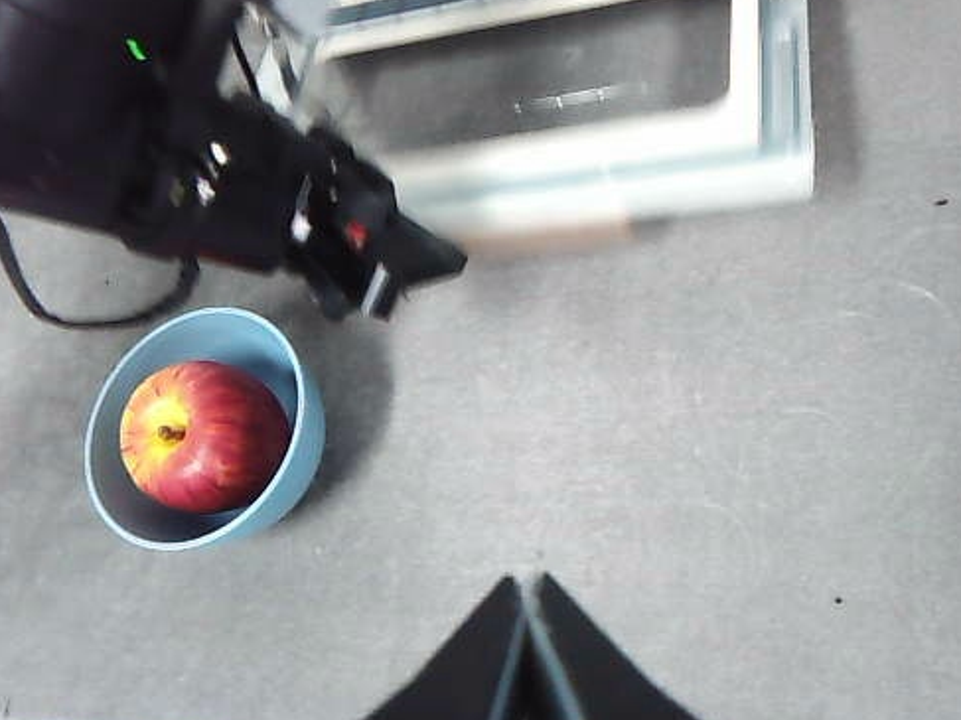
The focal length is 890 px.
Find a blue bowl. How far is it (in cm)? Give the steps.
Location: (220, 334)
Endpoints: (86, 473), (317, 387)
Apparent span = √((317 - 86)² + (473 - 387)²) = 246 px
Real span ≈ 12.0 cm
Distance from the camera = focal length · real span / apparent span = 890 · 12.0 / 246 = 43.4 cm
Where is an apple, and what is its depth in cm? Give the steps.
Location: (206, 432)
Endpoints: (168, 503), (236, 367)
Apparent span = √((236 - 168)² + (503 - 367)²) = 152 px
Real span ≈ 7.0 cm
Distance from the camera = focal length · real span / apparent span = 890 · 7.0 / 152 = 41.0 cm
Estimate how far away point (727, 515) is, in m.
0.392
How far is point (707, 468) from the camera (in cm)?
40.1
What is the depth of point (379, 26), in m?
0.488
